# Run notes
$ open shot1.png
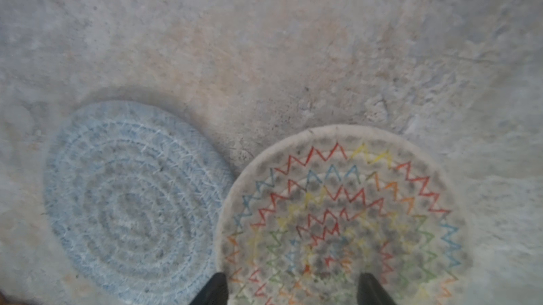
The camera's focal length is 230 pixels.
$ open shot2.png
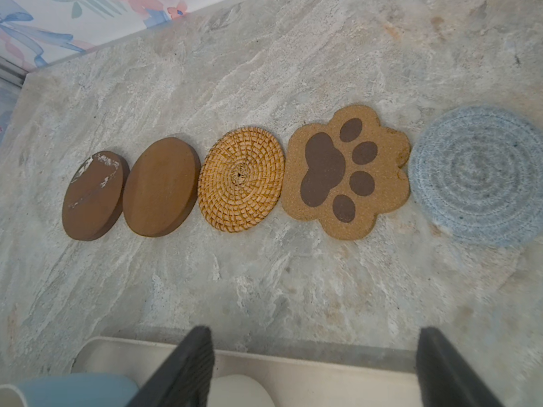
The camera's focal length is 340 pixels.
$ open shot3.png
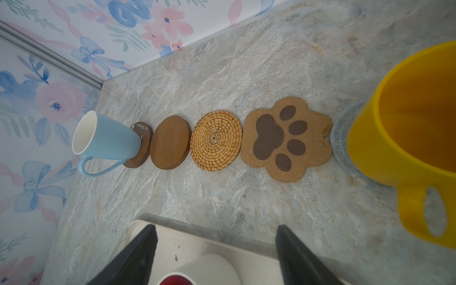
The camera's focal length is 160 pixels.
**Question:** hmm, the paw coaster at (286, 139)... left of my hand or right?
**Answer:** right

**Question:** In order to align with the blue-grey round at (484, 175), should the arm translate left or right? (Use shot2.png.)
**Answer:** right

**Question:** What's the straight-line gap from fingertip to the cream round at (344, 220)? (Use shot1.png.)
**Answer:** 3 centimetres

